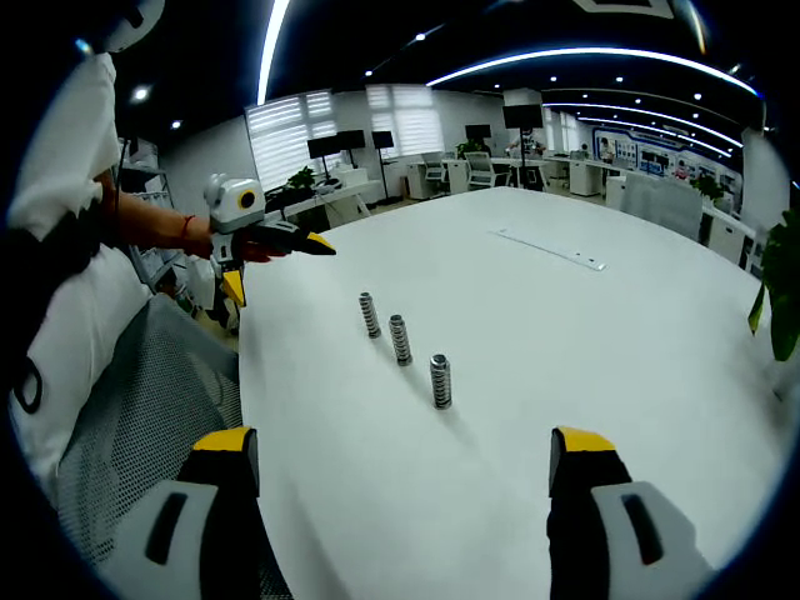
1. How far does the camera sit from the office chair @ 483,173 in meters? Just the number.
3.259
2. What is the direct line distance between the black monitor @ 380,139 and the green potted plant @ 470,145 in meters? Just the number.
1.758
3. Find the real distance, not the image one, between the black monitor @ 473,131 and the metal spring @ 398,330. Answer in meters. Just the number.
6.332
